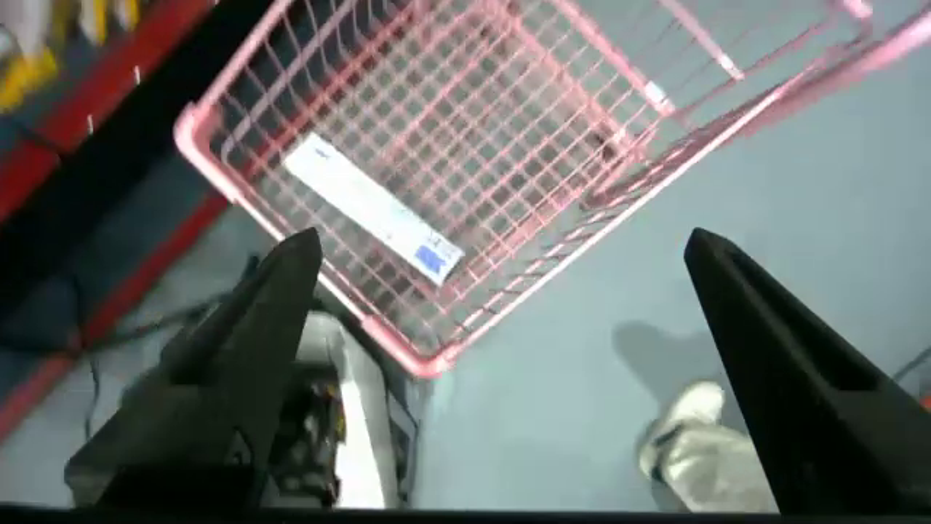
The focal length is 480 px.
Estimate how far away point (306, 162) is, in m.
0.48
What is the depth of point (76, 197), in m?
1.00
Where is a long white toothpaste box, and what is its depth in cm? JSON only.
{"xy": [317, 165], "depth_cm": 48.3}
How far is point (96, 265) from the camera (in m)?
1.03
